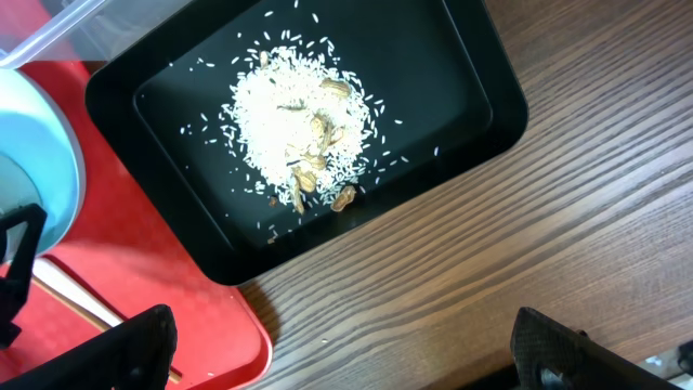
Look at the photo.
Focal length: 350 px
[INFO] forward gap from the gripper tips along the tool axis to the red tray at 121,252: 201 mm
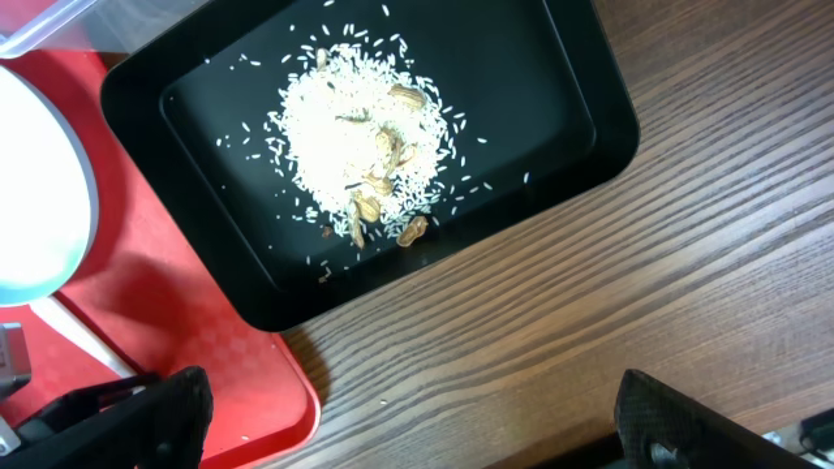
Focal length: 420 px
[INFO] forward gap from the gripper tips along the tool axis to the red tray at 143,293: 203 mm
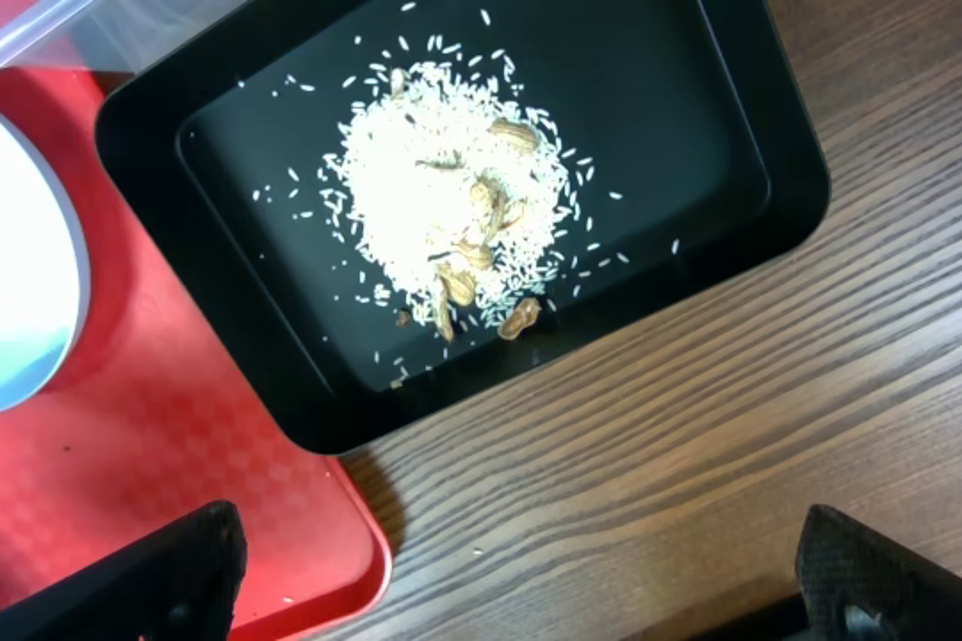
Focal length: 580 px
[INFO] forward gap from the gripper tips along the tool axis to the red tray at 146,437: 200 mm
